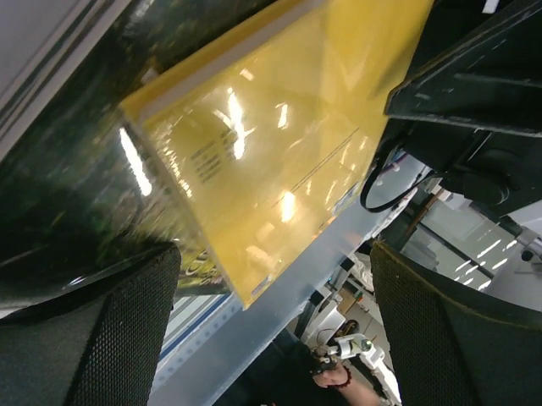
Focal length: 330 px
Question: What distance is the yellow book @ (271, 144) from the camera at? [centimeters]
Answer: 12.8 cm

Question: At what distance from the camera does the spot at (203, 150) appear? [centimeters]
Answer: 10.0 cm

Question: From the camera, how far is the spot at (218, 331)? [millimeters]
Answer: 349 mm

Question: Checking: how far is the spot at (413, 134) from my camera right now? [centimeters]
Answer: 35.7 cm

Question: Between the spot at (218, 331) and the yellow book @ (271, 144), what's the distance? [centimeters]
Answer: 27.8 cm

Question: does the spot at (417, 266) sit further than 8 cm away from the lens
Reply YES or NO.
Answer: YES

